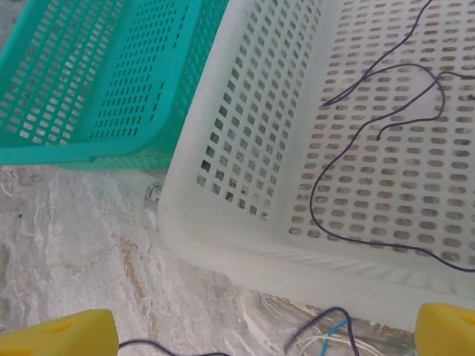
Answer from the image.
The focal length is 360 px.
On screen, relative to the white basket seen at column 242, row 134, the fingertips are lower.
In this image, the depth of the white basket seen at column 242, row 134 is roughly 26.4cm.
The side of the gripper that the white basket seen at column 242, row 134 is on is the left.
